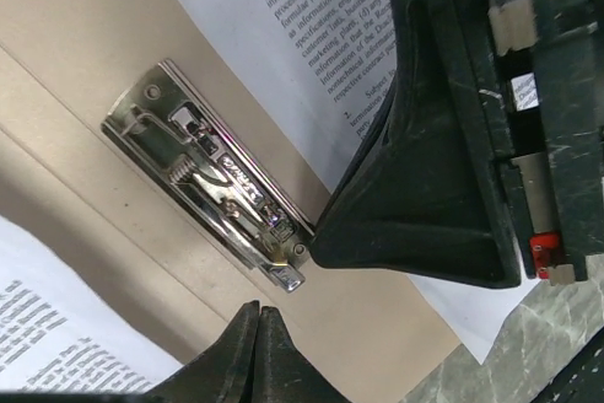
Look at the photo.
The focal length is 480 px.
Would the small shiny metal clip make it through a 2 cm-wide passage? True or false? false
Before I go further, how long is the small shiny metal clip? Around 9.8 cm long.
